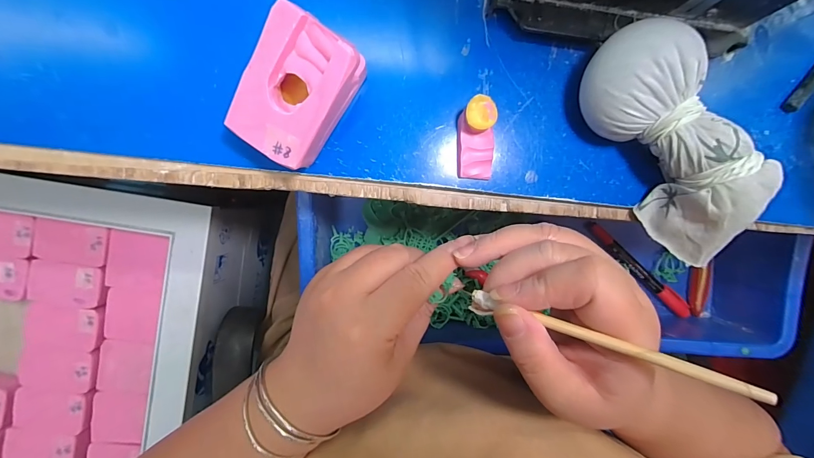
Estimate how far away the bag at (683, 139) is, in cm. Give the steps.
Opposite edges: (611, 35), (735, 236)
Actual size across the view ≈ 13.6 cm
Size in the image = √((735 - 611)² + (236 - 35)²) = 236 px
Focal length ≈ 350 px
Distance = focal length · actual size / size in the image = 350 · 13.6 / 236 = 20.2 cm
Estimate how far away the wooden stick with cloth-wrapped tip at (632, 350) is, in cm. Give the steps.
Opposite edges: (471, 298), (777, 404)
Actual size across the view ≈ 13.0 cm
Size in the image = √((777 - 471)² + (404 - 298)²) = 324 px
Distance = focal length · actual size / size in the image = 350 · 13.0 / 324 = 14.0 cm
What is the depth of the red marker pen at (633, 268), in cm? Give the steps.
Opposite edges: (588, 222), (689, 316)
Actual size across the view ≈ 14.5 cm
Size in the image = √((689 - 588)² + (316 - 222)²) = 138 px
Distance = focal length · actual size / size in the image = 350 · 14.5 / 138 = 36.8 cm
